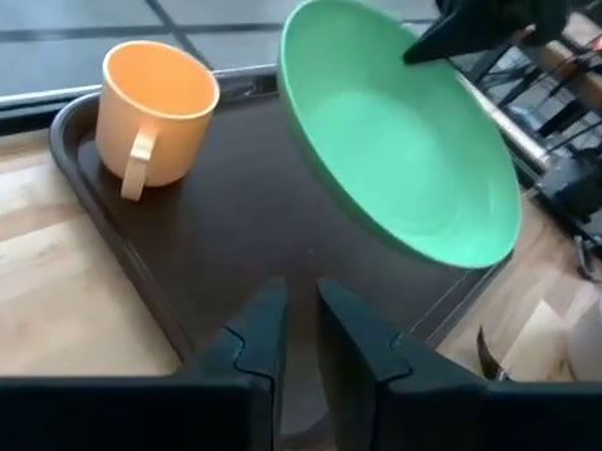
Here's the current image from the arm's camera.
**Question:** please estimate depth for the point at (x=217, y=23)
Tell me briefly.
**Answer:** Around 7.1 feet.

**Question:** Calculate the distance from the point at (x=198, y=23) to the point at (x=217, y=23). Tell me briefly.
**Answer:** ~0.4 feet

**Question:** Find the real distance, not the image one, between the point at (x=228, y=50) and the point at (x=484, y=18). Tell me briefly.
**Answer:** About 6.2 feet, straight-line.

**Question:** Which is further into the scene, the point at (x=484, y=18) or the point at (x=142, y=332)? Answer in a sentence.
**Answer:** The point at (x=484, y=18) is further away.

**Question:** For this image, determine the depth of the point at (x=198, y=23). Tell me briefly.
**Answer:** 6.8 feet or so.

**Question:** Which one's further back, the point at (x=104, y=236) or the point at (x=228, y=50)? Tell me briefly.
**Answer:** Probably the point at (x=228, y=50).

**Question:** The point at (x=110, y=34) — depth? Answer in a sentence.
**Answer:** It's about 5.6 feet away.

